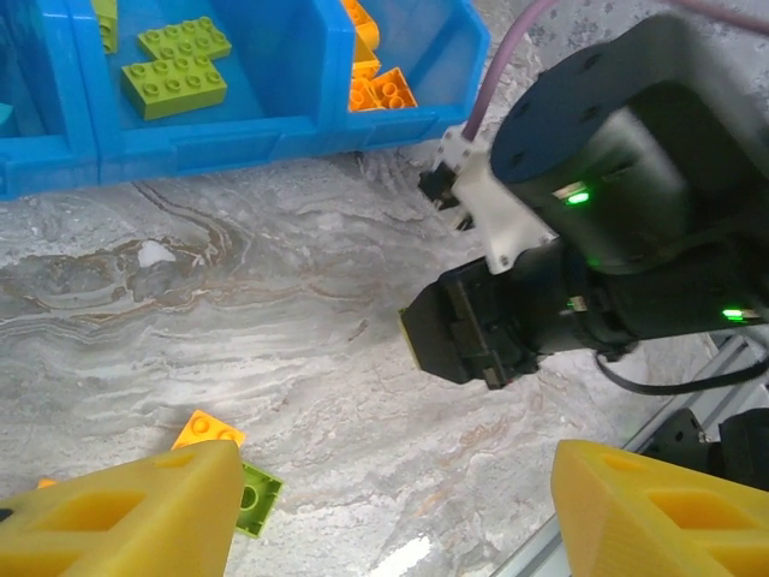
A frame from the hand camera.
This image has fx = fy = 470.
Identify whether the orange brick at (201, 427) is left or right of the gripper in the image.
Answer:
left
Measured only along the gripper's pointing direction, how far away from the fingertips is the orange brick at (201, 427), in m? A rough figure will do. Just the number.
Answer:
0.13
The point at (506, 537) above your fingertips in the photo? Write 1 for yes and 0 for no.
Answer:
0
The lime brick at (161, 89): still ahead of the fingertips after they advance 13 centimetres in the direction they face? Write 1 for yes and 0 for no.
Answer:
1
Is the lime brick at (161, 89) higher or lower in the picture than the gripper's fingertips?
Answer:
higher
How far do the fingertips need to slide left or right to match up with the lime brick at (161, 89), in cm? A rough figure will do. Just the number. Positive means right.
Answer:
-17
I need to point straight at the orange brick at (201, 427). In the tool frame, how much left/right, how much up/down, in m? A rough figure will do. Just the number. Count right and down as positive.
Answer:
-0.11, 0.11
